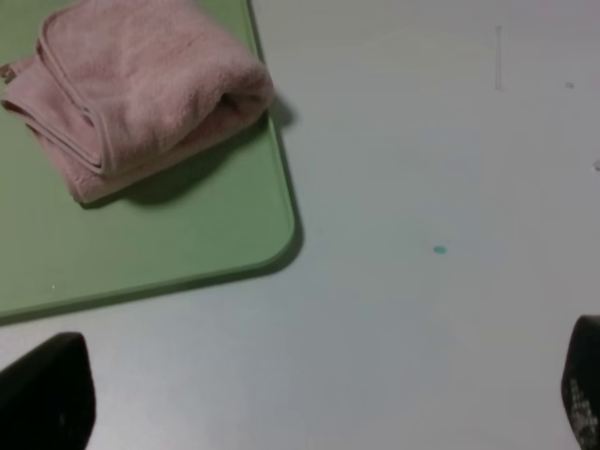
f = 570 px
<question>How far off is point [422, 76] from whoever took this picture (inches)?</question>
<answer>~18.7 in</answer>
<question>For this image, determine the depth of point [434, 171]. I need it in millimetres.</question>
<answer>~422 mm</answer>
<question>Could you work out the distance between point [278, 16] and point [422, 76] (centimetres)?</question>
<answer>~14.7 cm</answer>
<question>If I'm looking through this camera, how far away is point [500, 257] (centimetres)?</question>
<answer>~38.1 cm</answer>
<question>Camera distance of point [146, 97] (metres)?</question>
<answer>~0.404 m</answer>
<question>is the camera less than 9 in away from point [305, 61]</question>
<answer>No</answer>
